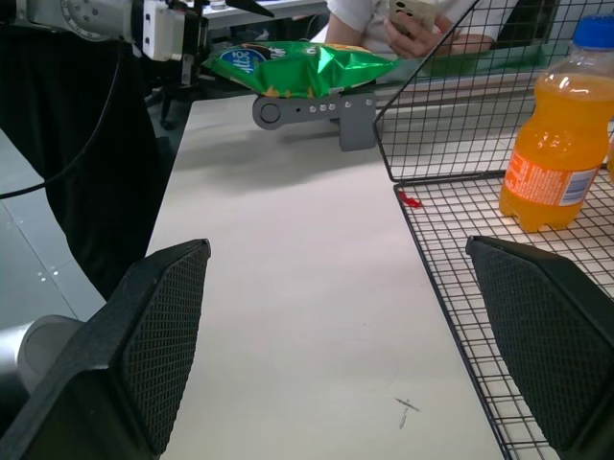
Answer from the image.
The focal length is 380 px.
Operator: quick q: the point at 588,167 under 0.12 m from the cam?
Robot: No
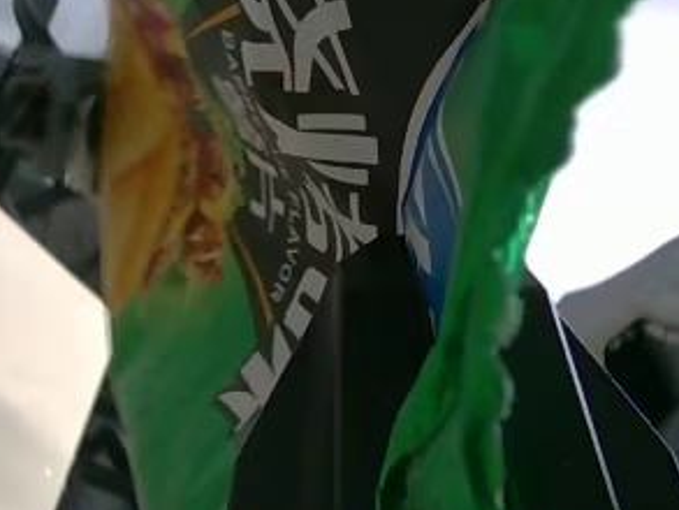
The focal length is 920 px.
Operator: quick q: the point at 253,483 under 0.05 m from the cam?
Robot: No
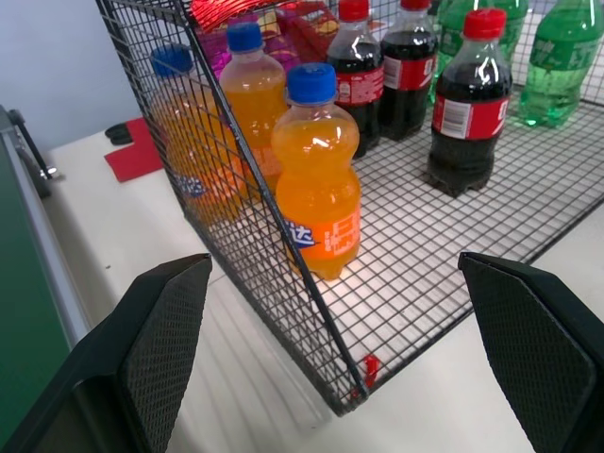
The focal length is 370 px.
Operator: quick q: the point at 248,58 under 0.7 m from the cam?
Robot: Yes
